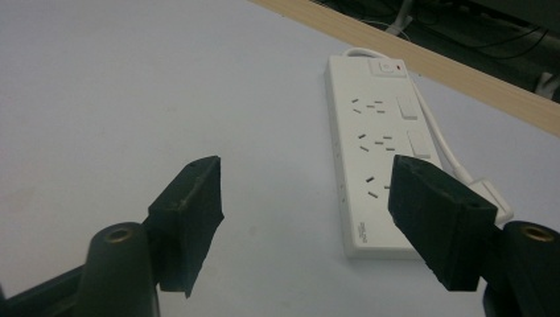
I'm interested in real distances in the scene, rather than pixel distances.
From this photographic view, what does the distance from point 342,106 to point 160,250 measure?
0.236 m

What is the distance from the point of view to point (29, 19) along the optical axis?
1.186 feet

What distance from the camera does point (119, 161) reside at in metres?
0.254

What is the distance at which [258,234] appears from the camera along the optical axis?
0.739 feet

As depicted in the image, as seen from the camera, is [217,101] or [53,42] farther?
[53,42]

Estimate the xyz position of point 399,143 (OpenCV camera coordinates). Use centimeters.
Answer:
(10.6, -1.3, 25.3)

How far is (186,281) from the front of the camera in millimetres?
70

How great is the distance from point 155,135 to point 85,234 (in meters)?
0.102

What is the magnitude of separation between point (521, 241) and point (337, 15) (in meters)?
0.462

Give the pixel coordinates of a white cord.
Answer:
(448, 152)

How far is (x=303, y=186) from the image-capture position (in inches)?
9.92

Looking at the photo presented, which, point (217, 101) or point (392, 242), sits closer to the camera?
point (392, 242)

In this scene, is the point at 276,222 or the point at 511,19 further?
the point at 511,19

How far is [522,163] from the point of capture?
0.281 meters

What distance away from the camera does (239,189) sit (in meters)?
0.246

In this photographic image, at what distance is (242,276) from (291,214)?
61mm

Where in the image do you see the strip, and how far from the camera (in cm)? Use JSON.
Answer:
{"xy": [374, 152], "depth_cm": 24.6}

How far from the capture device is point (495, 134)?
30.0 centimetres

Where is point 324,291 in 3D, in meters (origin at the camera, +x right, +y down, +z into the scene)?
(0.032, 0.096, 0.205)
